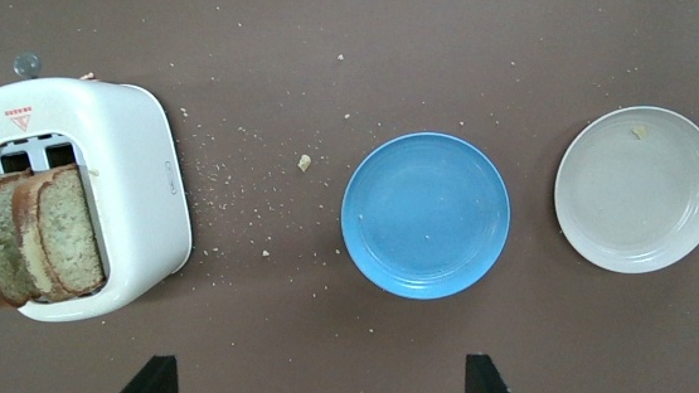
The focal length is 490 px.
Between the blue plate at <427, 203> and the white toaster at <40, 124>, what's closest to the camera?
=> The white toaster.
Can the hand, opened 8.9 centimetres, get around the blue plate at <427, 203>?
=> No.
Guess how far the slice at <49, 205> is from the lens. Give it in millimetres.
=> About 384 millimetres.
